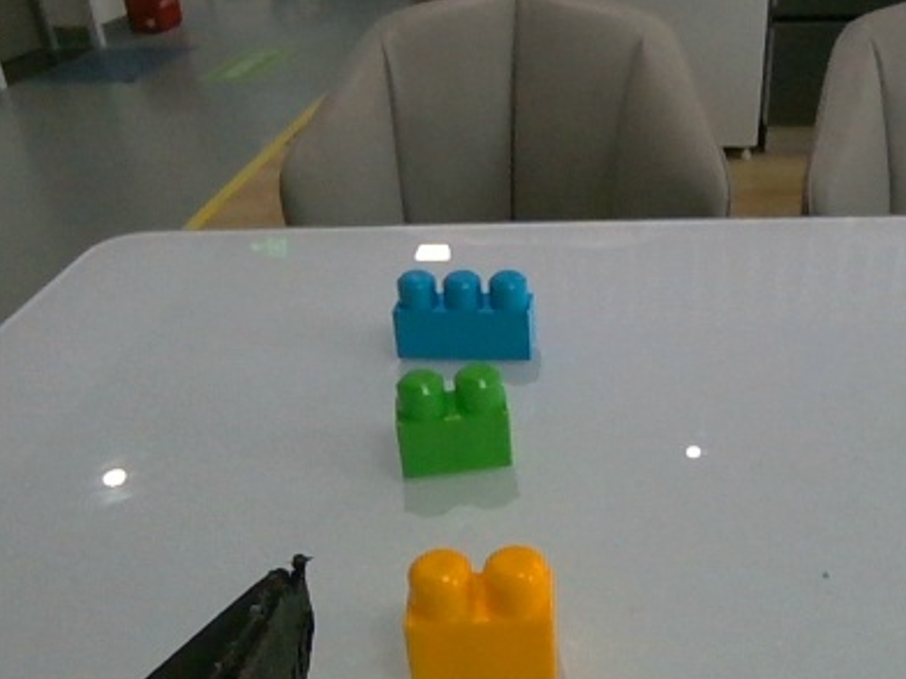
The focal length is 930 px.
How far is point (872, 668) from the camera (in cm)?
40.9
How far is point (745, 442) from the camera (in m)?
0.563
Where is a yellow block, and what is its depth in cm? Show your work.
Location: (481, 620)
Edge pixels: (404, 620), (554, 613)
Span in pixels = √((554 − 404)² + (620 − 613)²) = 150 px
True span ≈ 6.2 cm
Distance from the camera = focal length × true span ÷ span in pixels = 930 × 6.2 ÷ 150 = 38.4 cm
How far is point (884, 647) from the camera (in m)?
0.419
